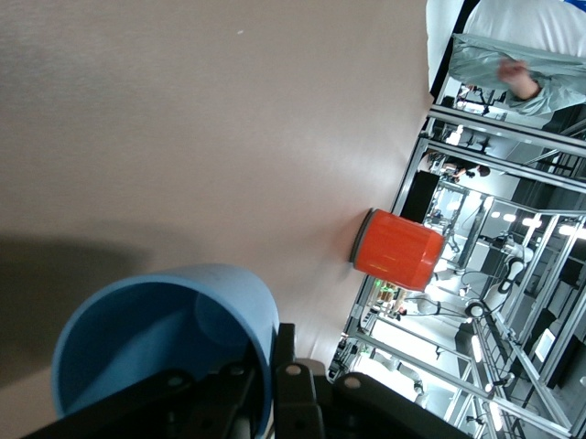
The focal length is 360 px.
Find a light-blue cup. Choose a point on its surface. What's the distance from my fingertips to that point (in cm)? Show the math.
Where the fingertips would meet: at (273, 357), depth ~ 16.4 cm
Light-blue cup: at (189, 319), depth ~ 21.7 cm
Ahead = object depth - fingertip depth = 21.7 - 16.4 = 5.3 cm
Right of the fingertips ~ -5.5 cm
Down from the fingertips ~ -0.3 cm
Distance = sqrt(ahead**2 + right**2 + down**2) = sqrt(5.3**2 + (-5.5)**2 + (-0.3)**2) = 7.6 cm
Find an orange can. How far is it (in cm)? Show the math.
Pixel: (396, 251)
Edges: (385, 280), (408, 221)
Apparent size = sqrt((408 - 385)**2 + (280 - 221)**2) = 63 px
Real size ~ 16.4 cm
Distance from the camera = focal length * real size / apparent size = 360 * 16.4 / 63 = 93.7 cm
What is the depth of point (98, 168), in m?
0.168
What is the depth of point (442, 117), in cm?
129.0
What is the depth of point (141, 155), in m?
0.188
